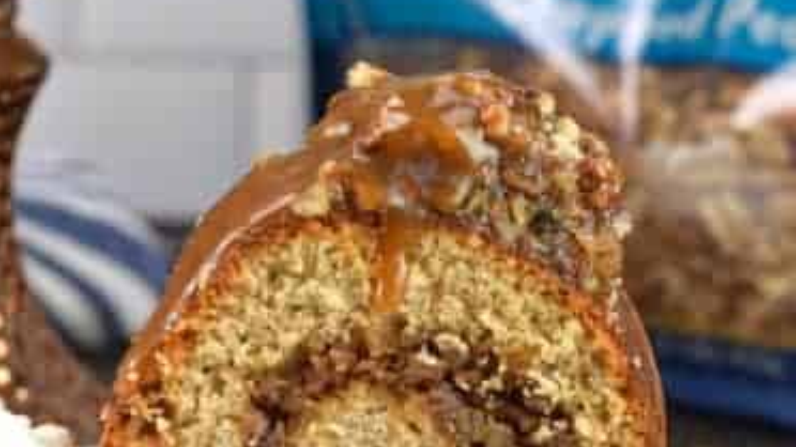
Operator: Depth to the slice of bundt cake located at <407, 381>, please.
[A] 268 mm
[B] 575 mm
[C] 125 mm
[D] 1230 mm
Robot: B
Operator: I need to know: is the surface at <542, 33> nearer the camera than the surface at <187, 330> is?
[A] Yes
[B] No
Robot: B
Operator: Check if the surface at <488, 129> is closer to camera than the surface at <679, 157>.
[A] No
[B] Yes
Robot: B
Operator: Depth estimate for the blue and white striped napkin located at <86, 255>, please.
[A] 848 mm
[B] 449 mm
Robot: A
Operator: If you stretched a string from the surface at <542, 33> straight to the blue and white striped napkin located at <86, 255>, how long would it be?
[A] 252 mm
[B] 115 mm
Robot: B
